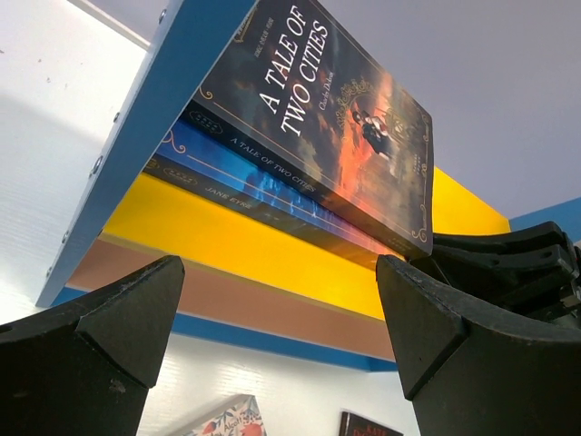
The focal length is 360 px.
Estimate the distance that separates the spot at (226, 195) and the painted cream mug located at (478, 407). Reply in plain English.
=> No painted cream mug in view, so I can't say.
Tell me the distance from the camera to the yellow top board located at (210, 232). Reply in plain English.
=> 8.2 inches, roughly.
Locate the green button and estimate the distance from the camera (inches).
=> There isn't a green button in this view.
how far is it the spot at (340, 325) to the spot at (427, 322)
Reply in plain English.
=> About 13.3 inches.
